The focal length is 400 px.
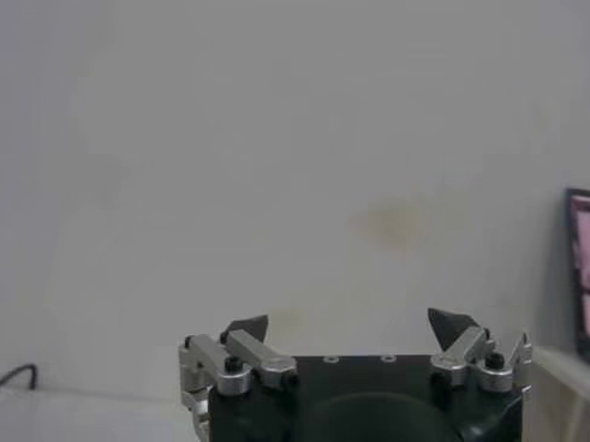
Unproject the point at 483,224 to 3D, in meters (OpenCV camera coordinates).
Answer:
(0.304, 0.005, 0.611)

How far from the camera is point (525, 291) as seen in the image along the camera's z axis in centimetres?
60.7

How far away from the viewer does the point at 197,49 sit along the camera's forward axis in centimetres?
64.3

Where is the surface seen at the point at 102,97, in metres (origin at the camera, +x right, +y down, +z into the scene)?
(-0.302, -0.194, 0.656)

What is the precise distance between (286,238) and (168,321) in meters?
0.22

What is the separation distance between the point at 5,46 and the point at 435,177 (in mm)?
708

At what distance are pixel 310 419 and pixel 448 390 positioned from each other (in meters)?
0.05

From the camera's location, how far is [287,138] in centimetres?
62.9

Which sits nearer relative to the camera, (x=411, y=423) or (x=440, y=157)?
(x=411, y=423)

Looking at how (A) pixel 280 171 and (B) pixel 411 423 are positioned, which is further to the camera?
(A) pixel 280 171

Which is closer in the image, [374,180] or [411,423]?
[411,423]

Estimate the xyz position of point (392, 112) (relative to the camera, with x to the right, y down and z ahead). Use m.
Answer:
(0.155, -0.173, 0.621)

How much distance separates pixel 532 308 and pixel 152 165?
654mm

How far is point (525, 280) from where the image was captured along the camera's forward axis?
607mm

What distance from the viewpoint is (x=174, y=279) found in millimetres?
636

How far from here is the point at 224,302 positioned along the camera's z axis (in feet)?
2.06

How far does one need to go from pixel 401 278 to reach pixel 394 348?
11.4 centimetres

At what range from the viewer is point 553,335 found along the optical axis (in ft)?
1.98

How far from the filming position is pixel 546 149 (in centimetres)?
60.9

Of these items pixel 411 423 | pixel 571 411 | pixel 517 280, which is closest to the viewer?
pixel 411 423

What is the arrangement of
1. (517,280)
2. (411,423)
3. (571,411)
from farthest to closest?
(517,280)
(571,411)
(411,423)

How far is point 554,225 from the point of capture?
60.7 cm
